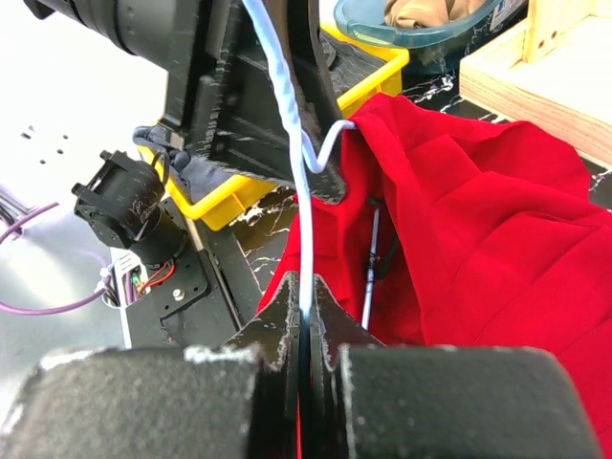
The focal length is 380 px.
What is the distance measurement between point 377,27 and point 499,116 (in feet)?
0.688

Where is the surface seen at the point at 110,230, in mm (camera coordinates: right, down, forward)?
(-210, -3, 393)

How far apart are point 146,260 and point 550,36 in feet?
1.951

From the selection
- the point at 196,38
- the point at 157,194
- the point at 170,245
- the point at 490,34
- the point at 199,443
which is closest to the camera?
the point at 199,443

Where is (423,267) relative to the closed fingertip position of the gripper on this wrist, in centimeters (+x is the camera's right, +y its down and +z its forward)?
(8.6, 0.6, 13.0)

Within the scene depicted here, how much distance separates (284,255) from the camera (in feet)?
1.382

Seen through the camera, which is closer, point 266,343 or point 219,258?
point 266,343

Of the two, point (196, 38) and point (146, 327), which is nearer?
point (196, 38)

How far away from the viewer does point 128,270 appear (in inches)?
20.15

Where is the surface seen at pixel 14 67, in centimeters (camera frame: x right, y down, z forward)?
(-43.1, -24.3, 54.2)

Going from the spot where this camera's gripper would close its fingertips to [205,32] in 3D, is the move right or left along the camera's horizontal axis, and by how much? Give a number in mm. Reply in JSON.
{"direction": "left", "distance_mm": 41}

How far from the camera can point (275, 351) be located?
0.245 feet

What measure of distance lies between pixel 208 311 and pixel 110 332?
135 millimetres

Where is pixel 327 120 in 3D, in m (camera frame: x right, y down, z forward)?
(0.010, -0.066, 0.218)

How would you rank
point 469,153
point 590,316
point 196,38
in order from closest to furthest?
point 196,38 < point 590,316 < point 469,153

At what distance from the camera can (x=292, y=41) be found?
0.639ft

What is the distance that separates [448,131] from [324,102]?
0.679ft

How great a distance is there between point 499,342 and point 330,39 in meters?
0.533

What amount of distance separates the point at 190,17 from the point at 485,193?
0.943ft

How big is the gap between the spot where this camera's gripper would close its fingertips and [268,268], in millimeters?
298

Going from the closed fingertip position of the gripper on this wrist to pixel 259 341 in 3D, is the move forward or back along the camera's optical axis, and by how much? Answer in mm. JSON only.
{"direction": "back", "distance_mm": 67}

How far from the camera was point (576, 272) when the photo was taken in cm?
28.5

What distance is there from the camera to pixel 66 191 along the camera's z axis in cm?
37.2

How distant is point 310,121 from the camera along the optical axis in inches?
7.28

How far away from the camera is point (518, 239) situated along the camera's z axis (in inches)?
12.51

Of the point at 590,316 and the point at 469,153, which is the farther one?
the point at 469,153

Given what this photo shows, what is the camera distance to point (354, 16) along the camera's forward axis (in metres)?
0.604
